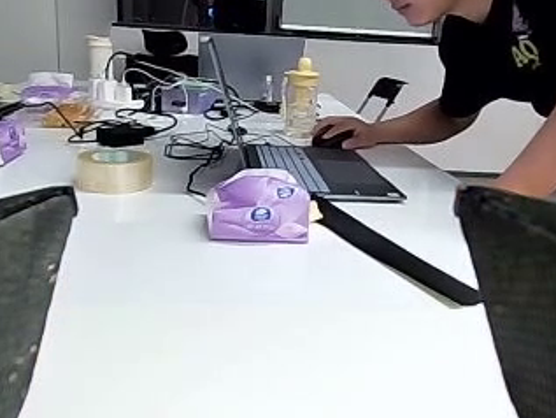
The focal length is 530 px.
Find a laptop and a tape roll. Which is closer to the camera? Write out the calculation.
Laptop: at (332, 172), depth ≈ 90.9 cm
Tape roll: at (106, 172), depth ≈ 75.9 cm
Comparison: 75.9 < 90.9
Closer: tape roll
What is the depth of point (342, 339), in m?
0.439
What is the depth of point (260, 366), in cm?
39.9
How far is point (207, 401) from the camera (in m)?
0.359
